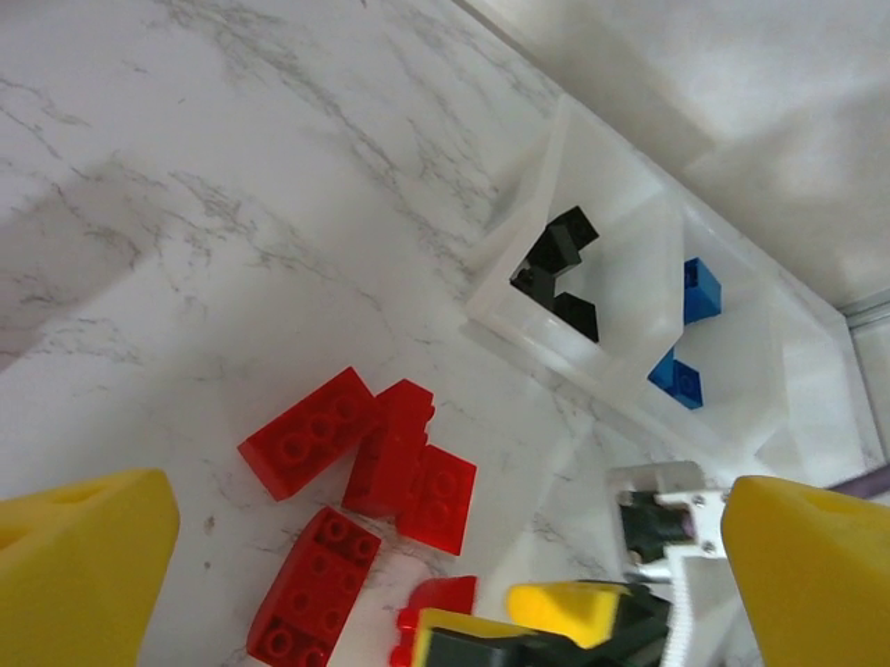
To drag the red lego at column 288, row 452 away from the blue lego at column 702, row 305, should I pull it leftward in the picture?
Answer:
yes
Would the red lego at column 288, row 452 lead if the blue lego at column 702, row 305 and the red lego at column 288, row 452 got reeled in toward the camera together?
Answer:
yes
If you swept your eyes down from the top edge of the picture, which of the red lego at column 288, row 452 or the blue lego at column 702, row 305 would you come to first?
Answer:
the blue lego
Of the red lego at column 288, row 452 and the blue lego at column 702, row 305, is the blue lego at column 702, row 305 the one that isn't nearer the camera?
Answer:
yes
